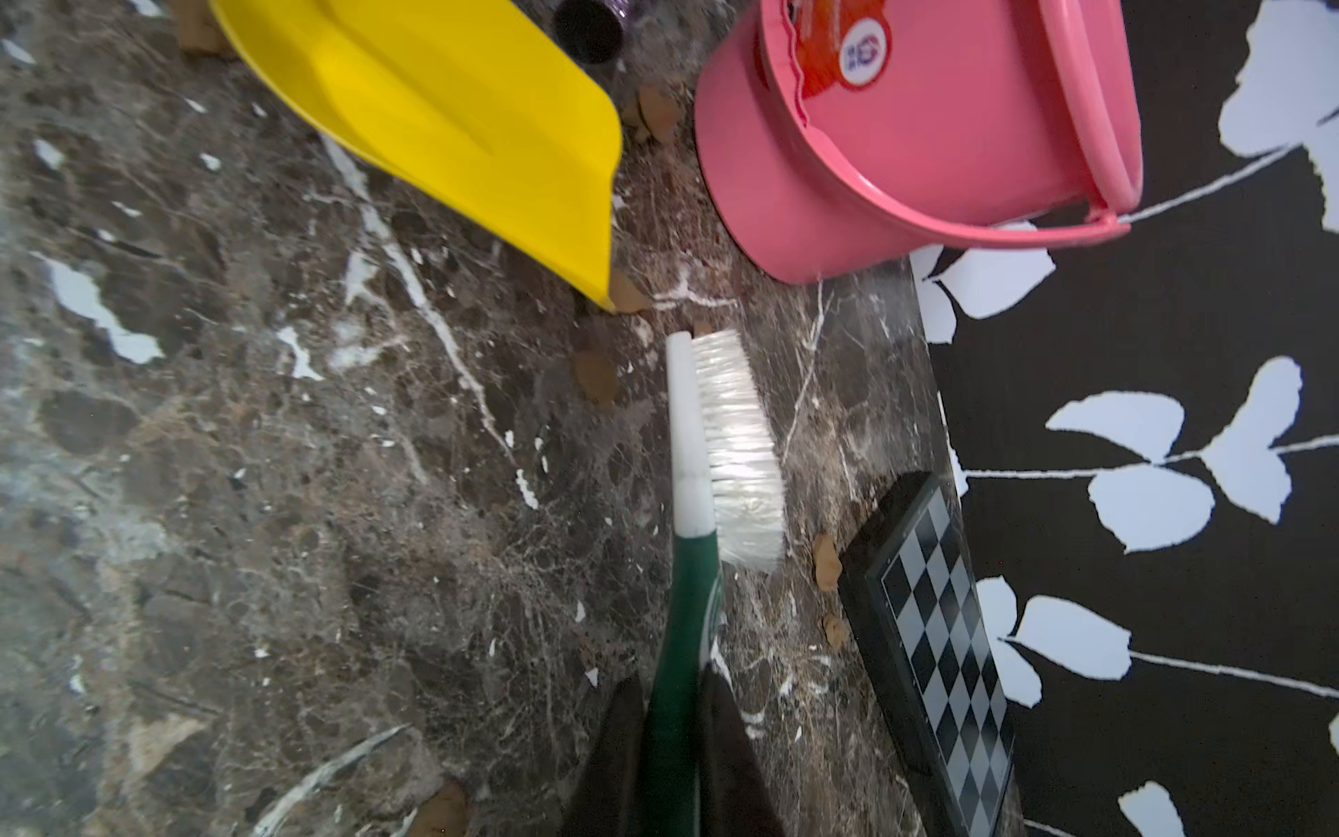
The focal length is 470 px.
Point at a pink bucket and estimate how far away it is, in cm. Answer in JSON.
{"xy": [959, 106], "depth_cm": 19.2}
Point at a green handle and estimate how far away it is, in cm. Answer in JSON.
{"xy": [694, 591], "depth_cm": 10.0}
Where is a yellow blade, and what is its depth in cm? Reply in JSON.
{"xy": [439, 85], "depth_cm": 11.0}
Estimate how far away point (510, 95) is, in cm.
12.3
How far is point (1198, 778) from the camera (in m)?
0.44
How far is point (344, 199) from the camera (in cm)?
17.3
